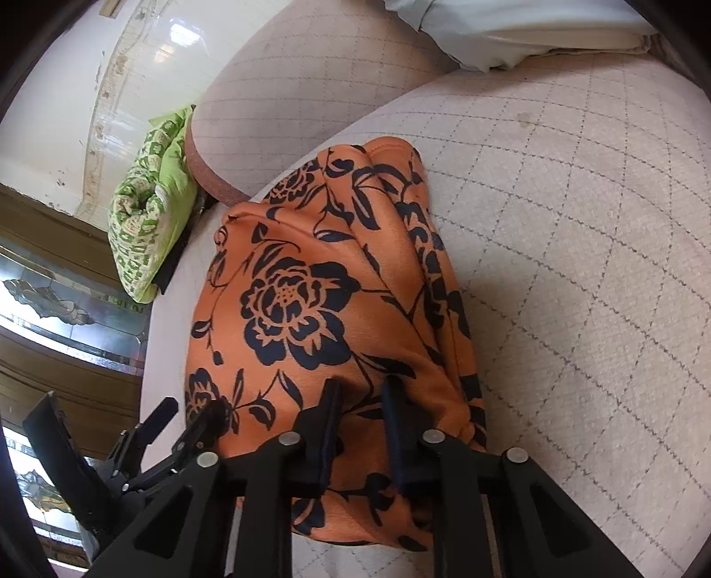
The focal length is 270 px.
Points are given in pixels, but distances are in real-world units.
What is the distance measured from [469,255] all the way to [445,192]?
0.057 m

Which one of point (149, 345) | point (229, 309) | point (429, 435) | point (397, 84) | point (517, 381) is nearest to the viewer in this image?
point (429, 435)

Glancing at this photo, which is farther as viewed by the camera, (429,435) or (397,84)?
(397,84)

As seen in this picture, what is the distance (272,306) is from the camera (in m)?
0.155

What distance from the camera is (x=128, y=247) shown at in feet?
1.354

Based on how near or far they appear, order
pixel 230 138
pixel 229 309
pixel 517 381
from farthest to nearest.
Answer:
pixel 230 138 → pixel 229 309 → pixel 517 381

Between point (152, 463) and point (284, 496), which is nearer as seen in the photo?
point (284, 496)

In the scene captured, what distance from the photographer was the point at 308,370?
5.21 inches

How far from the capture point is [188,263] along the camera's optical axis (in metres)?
0.508

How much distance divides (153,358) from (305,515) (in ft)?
2.259

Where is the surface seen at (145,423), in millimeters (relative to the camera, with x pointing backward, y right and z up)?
(-183, -200, -107)

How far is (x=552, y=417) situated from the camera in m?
0.102

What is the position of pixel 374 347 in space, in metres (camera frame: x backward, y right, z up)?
(-0.120, 0.008, -0.017)

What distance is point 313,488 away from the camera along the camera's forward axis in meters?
0.063

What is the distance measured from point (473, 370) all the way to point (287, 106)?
1.269ft

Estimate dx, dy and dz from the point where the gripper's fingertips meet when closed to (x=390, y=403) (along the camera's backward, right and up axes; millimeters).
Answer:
(31, 11, 1)

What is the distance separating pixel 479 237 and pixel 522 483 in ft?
0.464

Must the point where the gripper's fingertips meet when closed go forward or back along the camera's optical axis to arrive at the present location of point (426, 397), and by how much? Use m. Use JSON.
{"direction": "back", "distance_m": 0.021}

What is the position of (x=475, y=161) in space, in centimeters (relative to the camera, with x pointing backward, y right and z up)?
(-16.6, 8.8, 11.0)

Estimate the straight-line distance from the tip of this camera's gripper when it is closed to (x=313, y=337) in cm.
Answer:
3.2

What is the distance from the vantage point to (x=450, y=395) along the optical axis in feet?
0.356

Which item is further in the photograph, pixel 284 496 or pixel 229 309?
pixel 229 309

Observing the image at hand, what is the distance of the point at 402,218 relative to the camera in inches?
5.70

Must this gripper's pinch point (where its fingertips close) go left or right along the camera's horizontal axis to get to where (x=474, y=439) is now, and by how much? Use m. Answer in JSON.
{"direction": "right", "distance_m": 0.053}

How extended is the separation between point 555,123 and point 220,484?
0.876ft

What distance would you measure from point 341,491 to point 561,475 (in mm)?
108

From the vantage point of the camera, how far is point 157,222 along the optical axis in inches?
15.08
